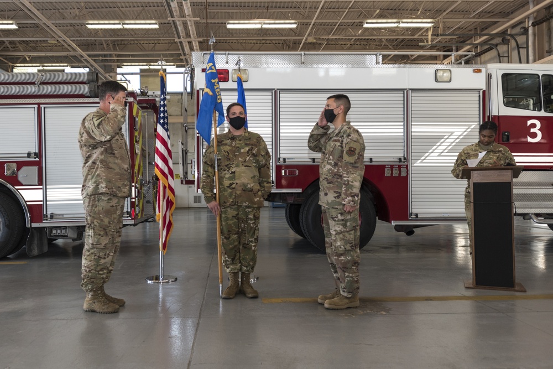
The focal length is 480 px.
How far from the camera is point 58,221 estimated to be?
7012 millimetres

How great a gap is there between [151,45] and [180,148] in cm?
1378

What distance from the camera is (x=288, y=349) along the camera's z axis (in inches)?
130

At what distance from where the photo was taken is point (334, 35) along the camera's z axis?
59.1ft

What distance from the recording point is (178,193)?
2203cm

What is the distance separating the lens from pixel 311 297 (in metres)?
4.77

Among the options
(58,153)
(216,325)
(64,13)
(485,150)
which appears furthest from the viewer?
(64,13)

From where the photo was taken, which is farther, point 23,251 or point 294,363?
point 23,251

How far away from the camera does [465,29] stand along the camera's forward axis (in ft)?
58.9

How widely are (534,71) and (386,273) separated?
4.11 m

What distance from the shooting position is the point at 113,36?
17828 mm

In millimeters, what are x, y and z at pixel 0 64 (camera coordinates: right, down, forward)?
(-11478, -4987, 19953)

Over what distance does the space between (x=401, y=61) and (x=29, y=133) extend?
1729 centimetres

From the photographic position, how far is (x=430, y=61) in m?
21.9

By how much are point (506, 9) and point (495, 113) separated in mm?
10495

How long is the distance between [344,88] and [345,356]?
15.7 ft

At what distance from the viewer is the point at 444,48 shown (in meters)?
19.8

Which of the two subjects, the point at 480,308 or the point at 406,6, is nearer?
the point at 480,308

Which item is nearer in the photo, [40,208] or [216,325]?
[216,325]

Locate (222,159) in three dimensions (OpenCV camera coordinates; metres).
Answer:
(-0.53, -0.25, 4.73)

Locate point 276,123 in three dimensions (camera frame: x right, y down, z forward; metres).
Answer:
(0.00, -0.91, 7.15)

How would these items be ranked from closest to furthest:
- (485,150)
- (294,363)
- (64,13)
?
(294,363) → (485,150) → (64,13)

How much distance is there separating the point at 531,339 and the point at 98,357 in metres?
3.03
